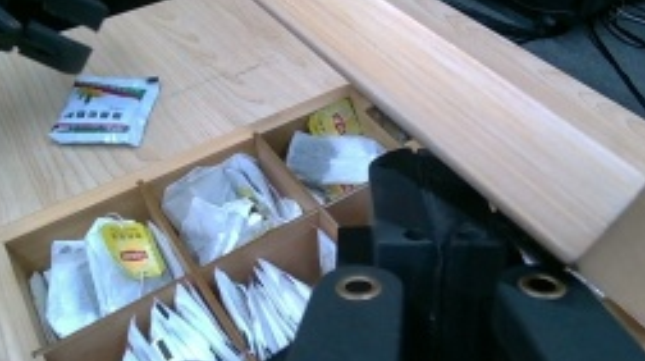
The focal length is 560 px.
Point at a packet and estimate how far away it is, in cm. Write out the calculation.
Pixel: (111, 101)
Endpoints: (62, 111), (149, 111)
Span in the image = 149 - 62 = 87 px
Real span ~ 6.5 cm
Distance from the camera = focal length * real span / span in the image = 560 * 6.5 / 87 = 41.8 cm
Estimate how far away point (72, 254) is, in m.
0.27
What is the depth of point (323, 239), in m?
0.28
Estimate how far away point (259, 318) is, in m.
0.24
